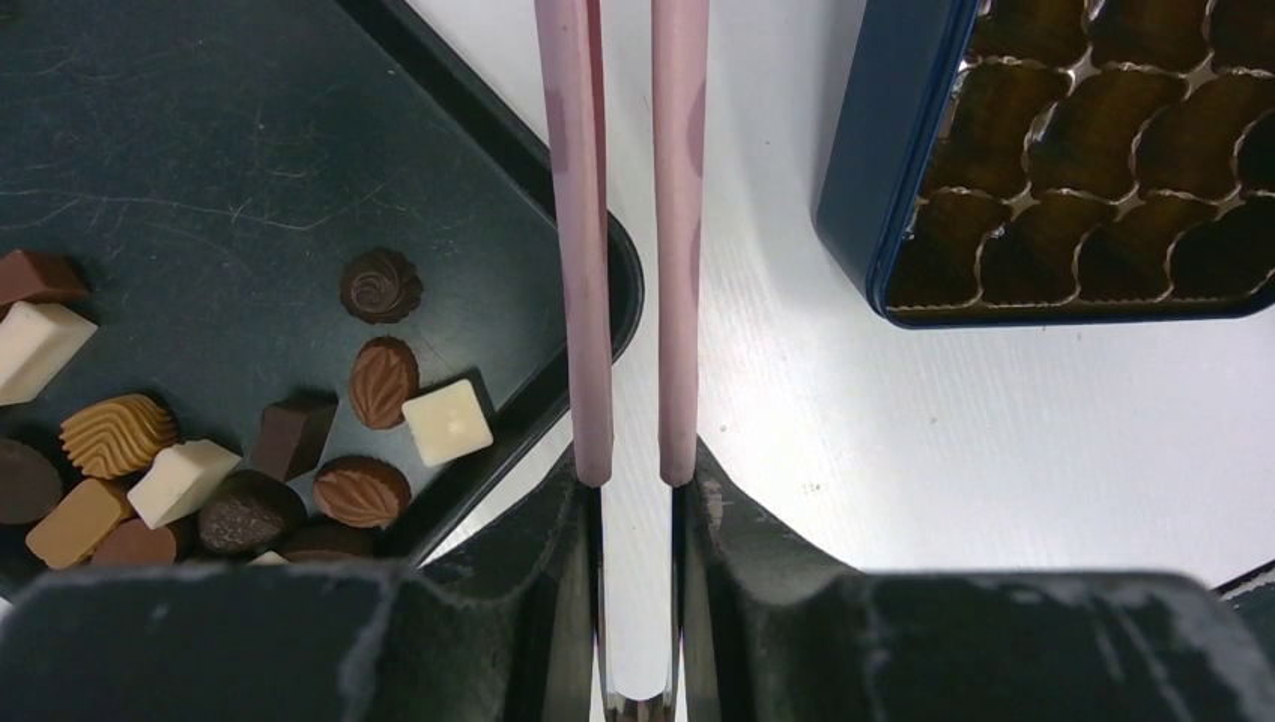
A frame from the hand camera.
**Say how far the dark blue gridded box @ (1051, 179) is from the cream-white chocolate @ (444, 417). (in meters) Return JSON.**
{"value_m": 0.260}

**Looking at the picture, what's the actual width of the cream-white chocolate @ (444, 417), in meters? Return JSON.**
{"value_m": 0.027}

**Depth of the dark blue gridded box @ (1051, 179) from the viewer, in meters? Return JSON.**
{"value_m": 0.262}

